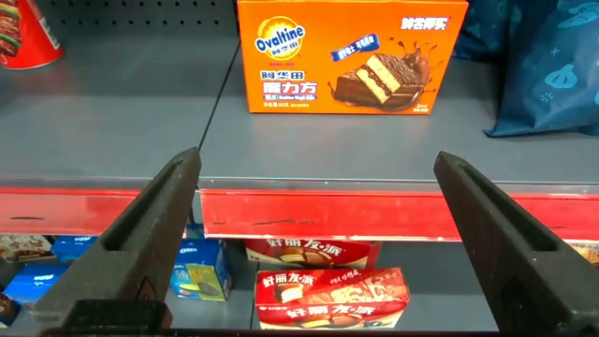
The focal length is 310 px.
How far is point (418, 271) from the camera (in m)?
0.60
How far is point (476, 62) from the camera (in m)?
0.37
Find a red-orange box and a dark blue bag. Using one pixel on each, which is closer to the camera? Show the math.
Red-orange box: at (332, 295), depth ≈ 47.2 cm
Dark blue bag: at (547, 65), depth ≈ 24.3 cm
Depths: 24.3 < 47.2
Closer to the camera: dark blue bag
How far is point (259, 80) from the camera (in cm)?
27.3
